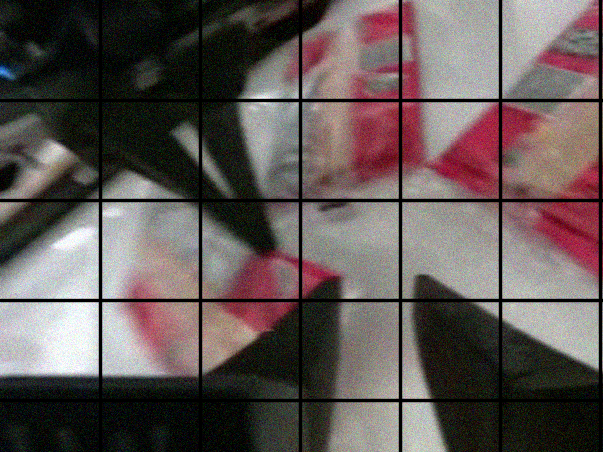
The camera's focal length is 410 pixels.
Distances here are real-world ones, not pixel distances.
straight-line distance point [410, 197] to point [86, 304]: 0.255 m
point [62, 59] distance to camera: 0.137 m
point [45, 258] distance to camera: 0.398 m
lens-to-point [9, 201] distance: 0.500 m
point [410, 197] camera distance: 0.206 m
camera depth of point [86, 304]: 0.319 m
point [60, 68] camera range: 0.137 m
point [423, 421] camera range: 0.149 m
